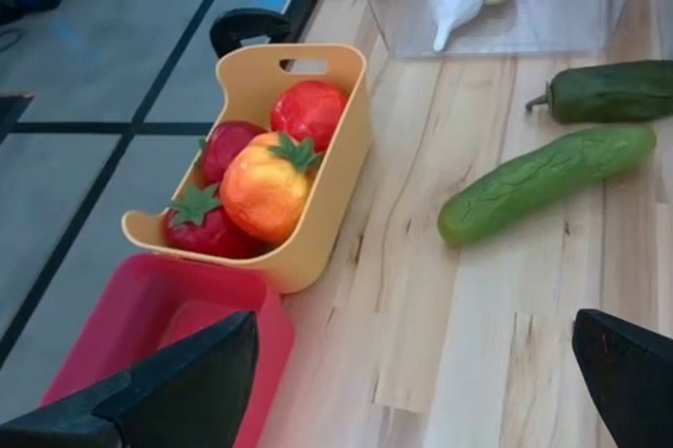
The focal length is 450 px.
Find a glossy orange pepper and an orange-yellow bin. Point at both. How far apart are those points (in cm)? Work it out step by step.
Glossy orange pepper: at (267, 181), depth: about 29.6 cm
Orange-yellow bin: at (252, 77), depth: about 40.6 cm
Difference in the image plane: about 12.0 cm
Depth difference = 40.6 - 29.6 = 11.0 cm
Total distance = sqrt(difference in the image plane^2 + depth difference^2) = sqrt(12.0^2 + 11.0^2) = 16.3 cm
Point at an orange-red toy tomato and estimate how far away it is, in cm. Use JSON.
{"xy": [307, 110], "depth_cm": 36.0}
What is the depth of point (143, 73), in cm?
210.7
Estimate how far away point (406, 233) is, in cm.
35.7
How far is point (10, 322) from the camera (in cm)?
154.6
